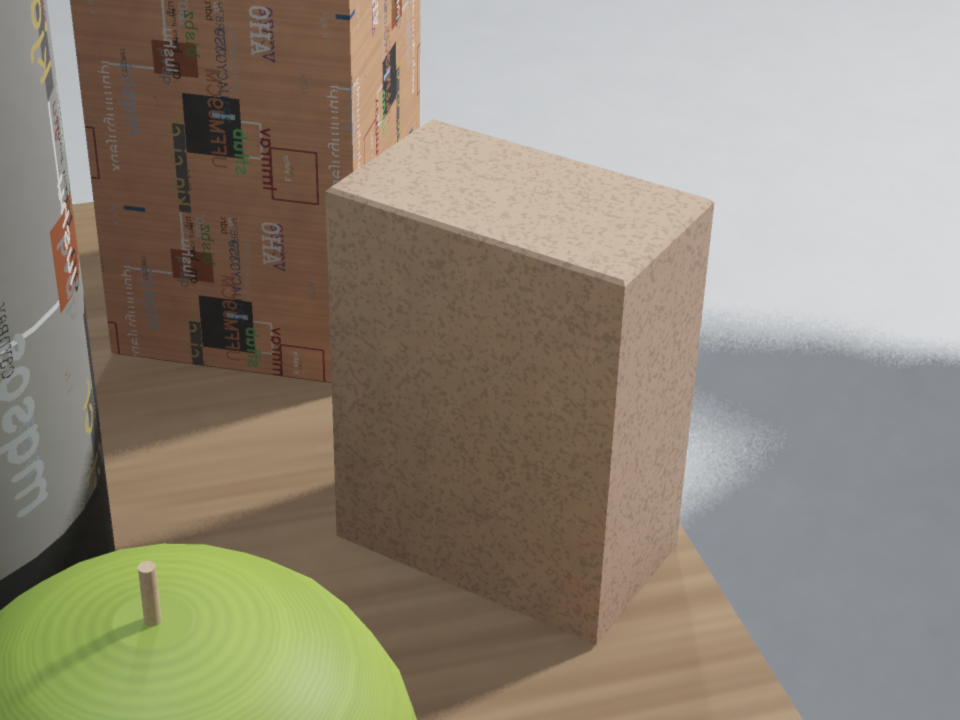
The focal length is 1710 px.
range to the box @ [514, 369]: 325 mm
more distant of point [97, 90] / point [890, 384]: point [890, 384]
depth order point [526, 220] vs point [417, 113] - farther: point [417, 113]
